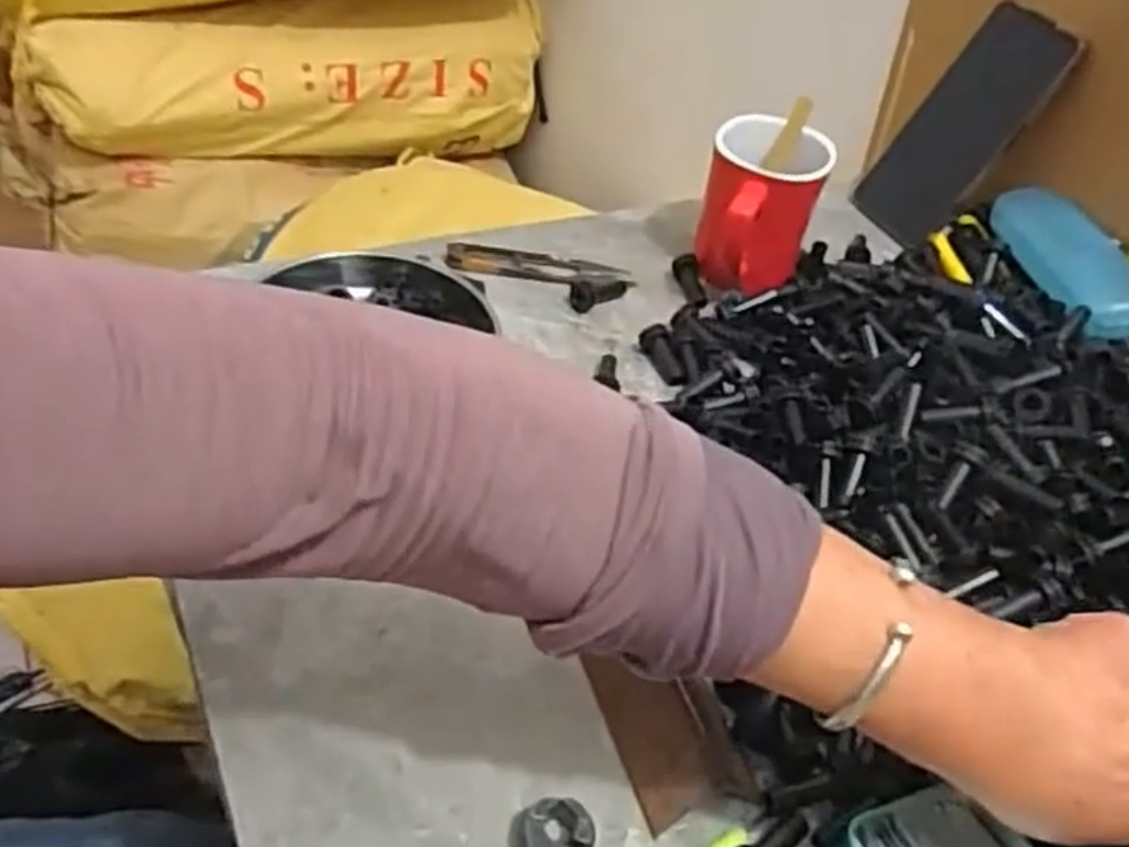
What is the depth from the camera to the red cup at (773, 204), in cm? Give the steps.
Edges: (782, 118), (745, 295)
True span across the view ≈ 11.2 cm
Span in pixels = √((782 - 745)² + (295 - 118)²) = 181 px
Focal length ≈ 1010 px
Depth = focal length × true span / span in pixels = 1010 × 11.2 / 181 = 62.5 cm
